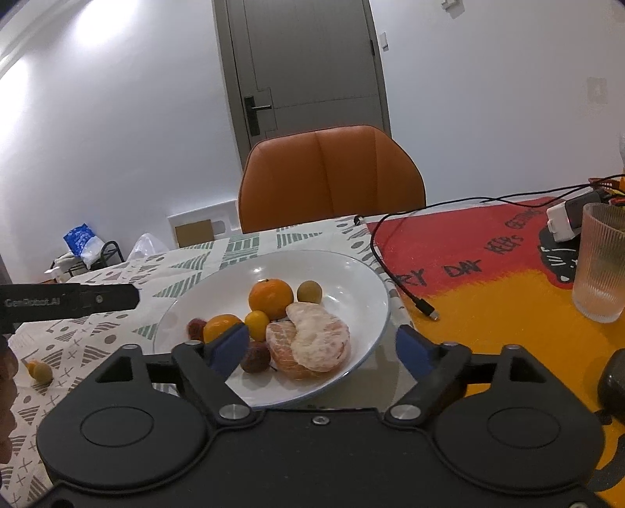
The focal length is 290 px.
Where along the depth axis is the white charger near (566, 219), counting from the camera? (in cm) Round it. The depth is 30 cm.
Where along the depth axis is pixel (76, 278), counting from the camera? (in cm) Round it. The depth is 49 cm.
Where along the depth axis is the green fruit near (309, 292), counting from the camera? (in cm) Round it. The depth is 28 cm.
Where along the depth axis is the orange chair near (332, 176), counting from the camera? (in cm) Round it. The depth is 76 cm.
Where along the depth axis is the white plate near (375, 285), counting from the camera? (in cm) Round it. The depth is 25 cm.
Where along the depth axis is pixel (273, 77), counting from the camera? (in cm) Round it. The depth is 139 cm.
